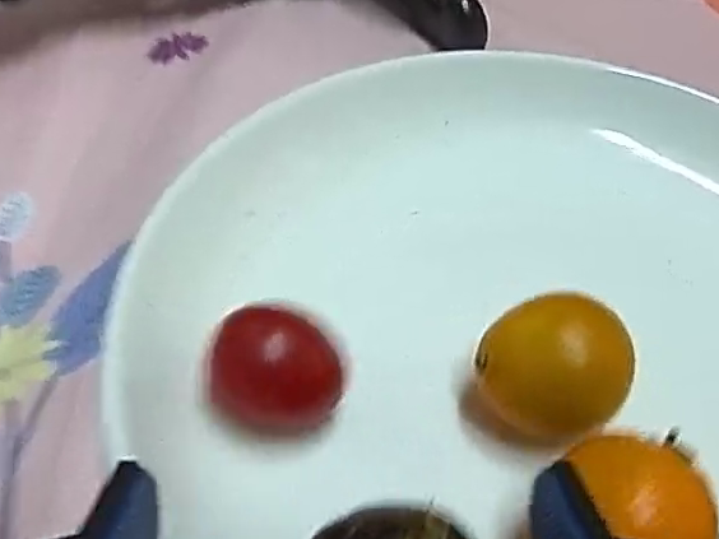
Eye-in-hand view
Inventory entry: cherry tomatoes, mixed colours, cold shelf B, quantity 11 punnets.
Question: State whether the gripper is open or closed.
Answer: The gripper is open.

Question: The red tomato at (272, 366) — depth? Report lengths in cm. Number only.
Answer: 17.1

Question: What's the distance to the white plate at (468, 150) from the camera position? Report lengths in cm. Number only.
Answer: 26.1

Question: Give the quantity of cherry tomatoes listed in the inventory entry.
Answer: The entry lists 11 punnets of cherry tomatoes.

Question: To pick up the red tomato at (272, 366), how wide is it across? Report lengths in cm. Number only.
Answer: 3.1

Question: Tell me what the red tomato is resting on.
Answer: On a white plate.

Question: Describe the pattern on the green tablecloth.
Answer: It's pink, with flowers.

